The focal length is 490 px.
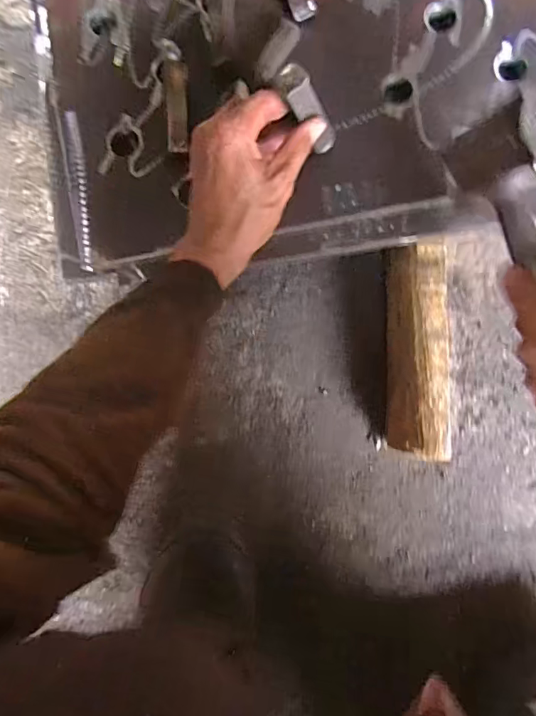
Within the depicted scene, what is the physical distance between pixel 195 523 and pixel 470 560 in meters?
0.283

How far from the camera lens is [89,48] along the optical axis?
1.391 feet

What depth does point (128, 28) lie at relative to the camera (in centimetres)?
42.6

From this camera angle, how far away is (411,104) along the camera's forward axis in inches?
16.36

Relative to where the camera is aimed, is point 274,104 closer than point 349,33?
Yes

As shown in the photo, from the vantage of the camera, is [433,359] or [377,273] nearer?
[433,359]

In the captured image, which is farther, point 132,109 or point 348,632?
point 348,632

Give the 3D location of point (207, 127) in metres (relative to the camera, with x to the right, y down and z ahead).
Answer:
(-0.041, -0.156, 0.330)

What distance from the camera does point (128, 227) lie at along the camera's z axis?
0.419 m

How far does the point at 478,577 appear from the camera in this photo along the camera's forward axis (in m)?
0.493

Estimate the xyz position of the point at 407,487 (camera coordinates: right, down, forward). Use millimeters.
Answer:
(145, 133, 504)

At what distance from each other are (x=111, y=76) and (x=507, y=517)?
0.565m

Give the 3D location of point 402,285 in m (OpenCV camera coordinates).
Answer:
(0.130, -0.070, 0.470)

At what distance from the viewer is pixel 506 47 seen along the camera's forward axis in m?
0.418

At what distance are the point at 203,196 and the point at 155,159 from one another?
0.346 ft

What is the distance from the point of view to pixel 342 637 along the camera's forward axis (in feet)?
1.588

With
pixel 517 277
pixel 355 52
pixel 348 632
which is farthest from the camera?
pixel 348 632

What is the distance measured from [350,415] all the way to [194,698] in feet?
1.008

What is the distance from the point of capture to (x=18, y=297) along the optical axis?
524mm

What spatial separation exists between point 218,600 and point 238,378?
0.221 metres

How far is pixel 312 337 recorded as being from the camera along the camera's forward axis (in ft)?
1.698

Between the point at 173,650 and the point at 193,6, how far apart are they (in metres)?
0.591

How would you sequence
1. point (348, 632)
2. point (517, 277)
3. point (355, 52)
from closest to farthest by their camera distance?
point (517, 277) → point (355, 52) → point (348, 632)
